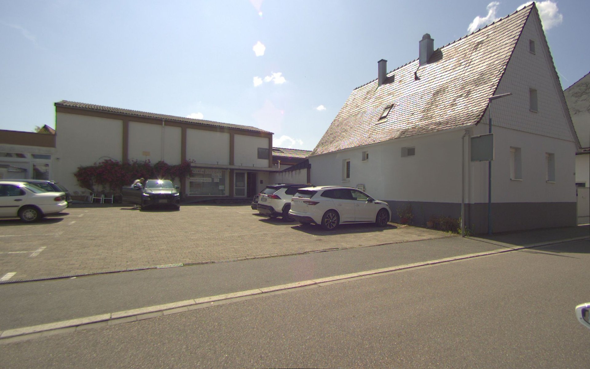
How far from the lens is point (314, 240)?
899 centimetres

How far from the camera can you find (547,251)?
7922mm

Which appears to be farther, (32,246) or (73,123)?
(73,123)

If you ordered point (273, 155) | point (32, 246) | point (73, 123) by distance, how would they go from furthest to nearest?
point (273, 155) → point (73, 123) → point (32, 246)

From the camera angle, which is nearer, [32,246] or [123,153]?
[32,246]

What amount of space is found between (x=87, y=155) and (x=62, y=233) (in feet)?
45.9

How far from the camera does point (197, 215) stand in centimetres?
1383

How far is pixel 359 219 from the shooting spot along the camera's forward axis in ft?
40.0

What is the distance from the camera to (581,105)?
868 inches

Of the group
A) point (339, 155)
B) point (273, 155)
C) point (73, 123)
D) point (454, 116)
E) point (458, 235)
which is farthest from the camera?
point (273, 155)

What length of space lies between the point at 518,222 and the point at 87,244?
15.3 metres

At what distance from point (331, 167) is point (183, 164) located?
1133cm

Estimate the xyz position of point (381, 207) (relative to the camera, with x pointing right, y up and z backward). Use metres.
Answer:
(3.61, -0.84, -12.91)

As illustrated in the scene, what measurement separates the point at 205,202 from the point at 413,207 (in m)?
13.8

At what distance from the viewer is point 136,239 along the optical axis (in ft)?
27.5

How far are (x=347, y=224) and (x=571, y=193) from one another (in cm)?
1211

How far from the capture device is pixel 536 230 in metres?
11.9

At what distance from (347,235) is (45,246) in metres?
8.17

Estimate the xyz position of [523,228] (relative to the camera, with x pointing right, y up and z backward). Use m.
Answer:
(9.01, -1.60, -12.07)

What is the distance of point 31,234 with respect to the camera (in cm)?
850

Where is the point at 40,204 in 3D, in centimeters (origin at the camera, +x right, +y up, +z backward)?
(-939, -61, -1108)

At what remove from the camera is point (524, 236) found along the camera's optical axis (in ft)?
34.0

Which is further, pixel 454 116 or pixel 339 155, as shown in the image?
pixel 339 155
